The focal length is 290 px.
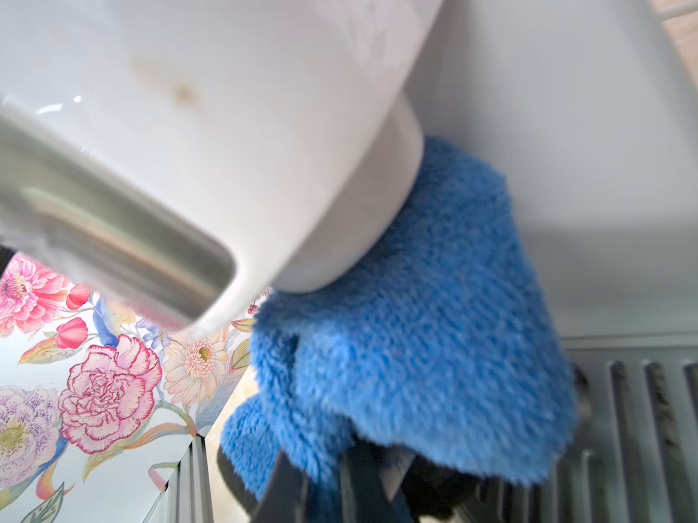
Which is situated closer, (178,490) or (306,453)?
(306,453)

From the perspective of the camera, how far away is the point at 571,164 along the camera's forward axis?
0.080 m

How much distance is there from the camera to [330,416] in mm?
65

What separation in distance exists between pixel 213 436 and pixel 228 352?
130 mm

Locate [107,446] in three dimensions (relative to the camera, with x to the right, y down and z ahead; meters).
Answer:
(-0.380, 0.272, 0.434)

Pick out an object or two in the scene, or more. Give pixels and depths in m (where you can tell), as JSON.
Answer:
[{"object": "slatted grate", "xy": [655, 422], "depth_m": 0.111}, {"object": "cloth", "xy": [411, 340]}]

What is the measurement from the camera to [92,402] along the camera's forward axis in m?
0.426

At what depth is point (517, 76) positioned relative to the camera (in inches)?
2.82

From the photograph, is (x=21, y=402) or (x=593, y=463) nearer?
(x=593, y=463)

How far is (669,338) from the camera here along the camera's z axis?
115 mm

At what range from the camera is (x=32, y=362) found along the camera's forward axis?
1.294 feet

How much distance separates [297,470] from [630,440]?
4.72 inches

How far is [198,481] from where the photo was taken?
37.6 cm

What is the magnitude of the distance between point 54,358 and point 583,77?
2.061 feet

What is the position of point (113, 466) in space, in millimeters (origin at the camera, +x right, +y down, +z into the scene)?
(-372, 302, 436)

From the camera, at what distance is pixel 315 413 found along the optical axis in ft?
0.212

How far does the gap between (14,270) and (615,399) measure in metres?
0.653

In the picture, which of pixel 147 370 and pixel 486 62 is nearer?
pixel 486 62
